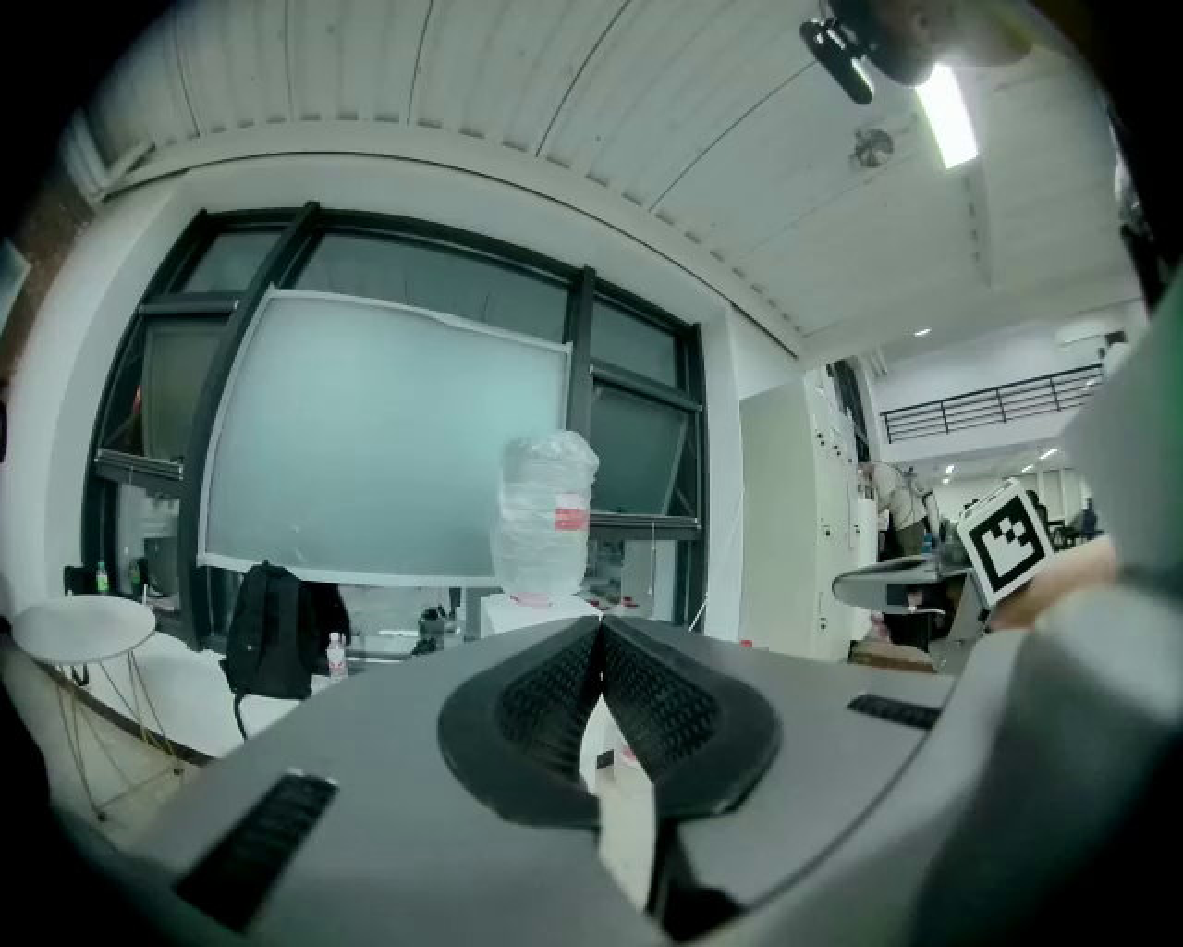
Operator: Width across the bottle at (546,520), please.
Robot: 23.3 centimetres.
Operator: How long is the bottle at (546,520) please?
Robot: 43.4 centimetres.
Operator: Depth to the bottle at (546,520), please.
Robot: 66.4 centimetres.
